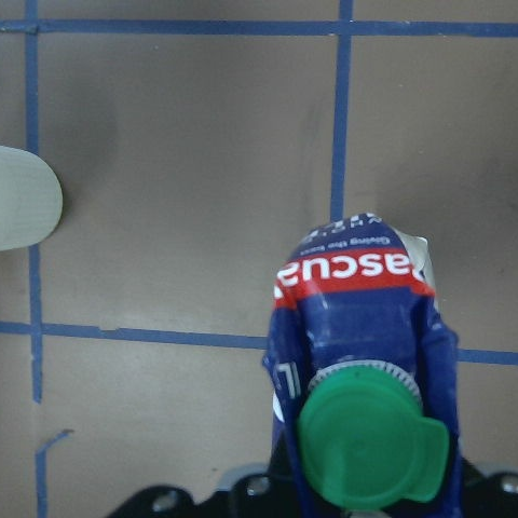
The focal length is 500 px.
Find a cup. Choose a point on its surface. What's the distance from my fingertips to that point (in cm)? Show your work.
Where the fingertips would meet: pixel (353, 439), depth ≈ 16.0 cm
Cup: pixel (15, 193), depth ≈ 34.0 cm
Forward = object depth − fingertip depth = 34.0 − 16.0 = 18.0 cm
Right of the fingertips ≈ -21.6 cm
Down from the fingertips ≈ -10.2 cm
Distance = √(forward² + right² + down²) = √(18.0² + (-21.6)² + (-10.2)²) = 29.9 cm
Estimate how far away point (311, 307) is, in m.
0.128
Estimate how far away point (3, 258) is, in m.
0.408
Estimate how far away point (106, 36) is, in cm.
37.9
